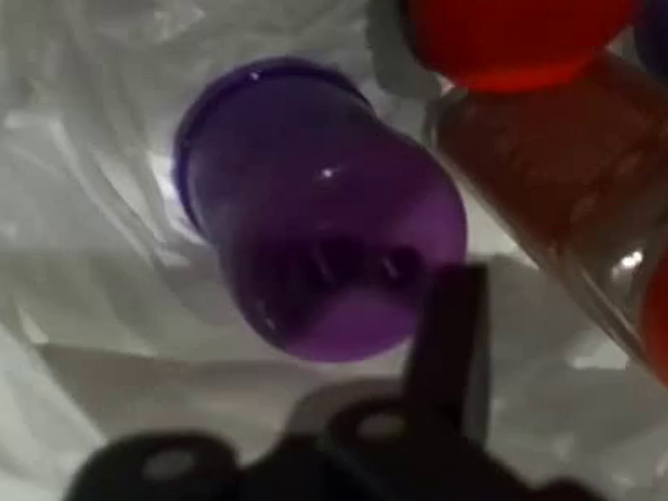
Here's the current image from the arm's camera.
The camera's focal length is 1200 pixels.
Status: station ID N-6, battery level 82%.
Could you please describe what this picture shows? A dark gripper is reaching toward a shiny, rounded purple object lying on crinkled, pale plastic-like material, with red and orange objects at the right.
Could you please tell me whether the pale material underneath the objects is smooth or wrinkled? It is wrinkled.
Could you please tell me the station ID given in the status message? The station ID is N-6.
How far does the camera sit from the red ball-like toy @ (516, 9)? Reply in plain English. The range from the camera to the red ball-like toy @ (516, 9) is 22.5 cm.
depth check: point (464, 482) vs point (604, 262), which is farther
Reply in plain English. For point (464, 482) versus point (604, 262), the deeper object is point (604, 262).
